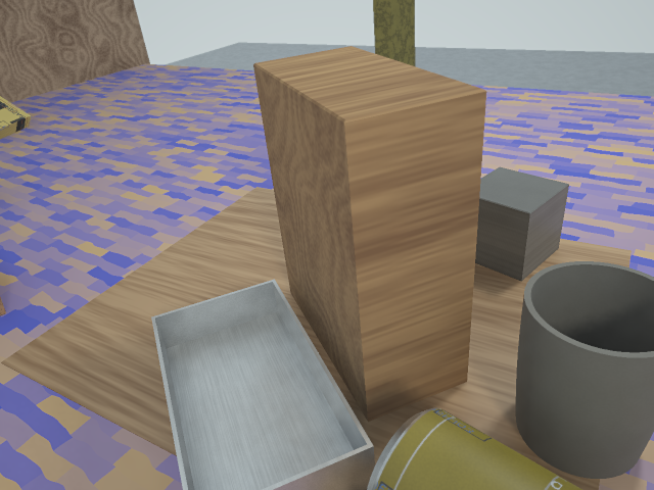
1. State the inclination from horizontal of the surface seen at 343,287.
Around 90 degrees.
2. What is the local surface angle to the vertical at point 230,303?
Around 0 degrees.
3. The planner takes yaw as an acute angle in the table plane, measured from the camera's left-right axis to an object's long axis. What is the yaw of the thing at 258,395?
Around 67 degrees.
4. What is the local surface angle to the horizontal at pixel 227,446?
Around 0 degrees.
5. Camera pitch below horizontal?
Around 31 degrees.
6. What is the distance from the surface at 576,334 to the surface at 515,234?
Around 9.5 centimetres.
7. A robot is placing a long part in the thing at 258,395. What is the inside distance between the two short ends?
Around 13.3 centimetres.
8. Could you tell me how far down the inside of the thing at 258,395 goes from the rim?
Around 2.4 centimetres.
